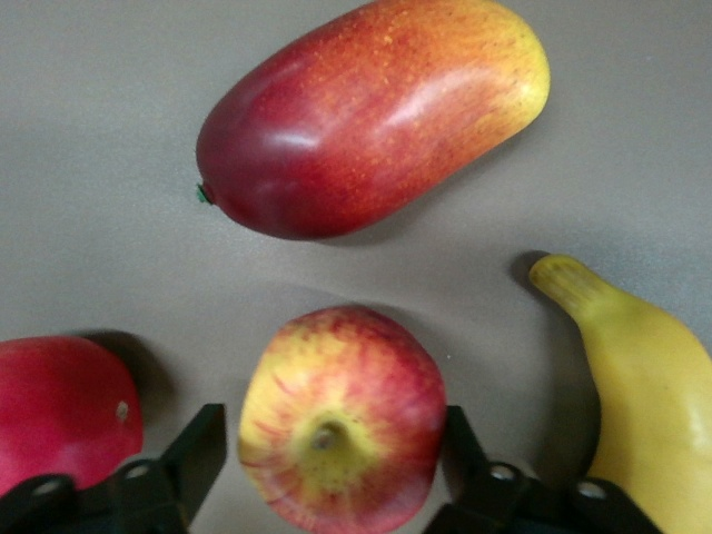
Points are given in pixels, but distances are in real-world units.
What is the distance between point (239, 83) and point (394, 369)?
102 mm

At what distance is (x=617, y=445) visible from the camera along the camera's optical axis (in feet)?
0.516

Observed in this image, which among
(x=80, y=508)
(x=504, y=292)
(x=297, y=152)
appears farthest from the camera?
(x=504, y=292)

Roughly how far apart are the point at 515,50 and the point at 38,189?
0.204 m

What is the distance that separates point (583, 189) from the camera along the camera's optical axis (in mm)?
174

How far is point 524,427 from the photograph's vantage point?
0.184 m

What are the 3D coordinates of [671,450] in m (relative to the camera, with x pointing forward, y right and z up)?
(0.145, 0.106, -0.060)

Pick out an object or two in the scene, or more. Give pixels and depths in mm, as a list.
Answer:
- plain red round fruit (61,406): 145 mm

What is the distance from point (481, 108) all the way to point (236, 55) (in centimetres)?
11.0

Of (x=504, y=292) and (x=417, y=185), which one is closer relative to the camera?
(x=417, y=185)

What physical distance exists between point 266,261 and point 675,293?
6.72 inches

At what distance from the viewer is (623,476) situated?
15.3 cm

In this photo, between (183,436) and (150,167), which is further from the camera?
(150,167)

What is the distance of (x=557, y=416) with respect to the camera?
183mm

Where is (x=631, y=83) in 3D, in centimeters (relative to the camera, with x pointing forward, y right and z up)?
(16.9, 10.7, 7.4)

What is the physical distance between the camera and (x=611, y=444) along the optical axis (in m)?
0.161

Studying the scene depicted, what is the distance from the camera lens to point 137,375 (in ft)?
0.644

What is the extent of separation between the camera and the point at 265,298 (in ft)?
0.619
